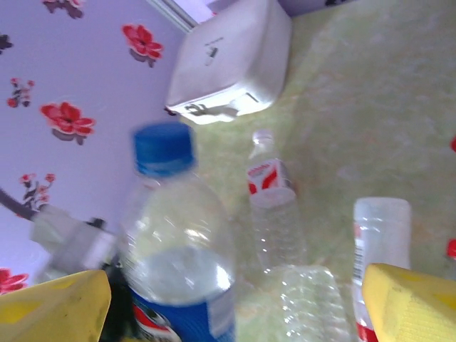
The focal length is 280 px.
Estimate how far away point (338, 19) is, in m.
0.49
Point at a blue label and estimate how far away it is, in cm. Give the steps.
Position in the image: (206, 320)
Opposite edges: (136, 319), (233, 314)
Span in the image = √((233 - 136)² + (319 - 314)²) = 97 px
True span ≈ 6.2 cm
Distance from the camera = focal length · true span / span in the image = 280 · 6.2 / 97 = 17.9 cm
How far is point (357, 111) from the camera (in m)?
0.41
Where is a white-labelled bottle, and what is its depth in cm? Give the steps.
Position in the image: (278, 224)
Opposite edges: (263, 129), (283, 264)
Span in the image = √((283 - 263)² + (264 - 129)²) = 136 px
True span ≈ 21.6 cm
Distance from the camera = focal length · true span / span in the image = 280 · 21.6 / 136 = 44.5 cm
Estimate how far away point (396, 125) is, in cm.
36.1
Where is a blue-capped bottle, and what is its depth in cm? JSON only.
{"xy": [178, 245], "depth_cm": 14.6}
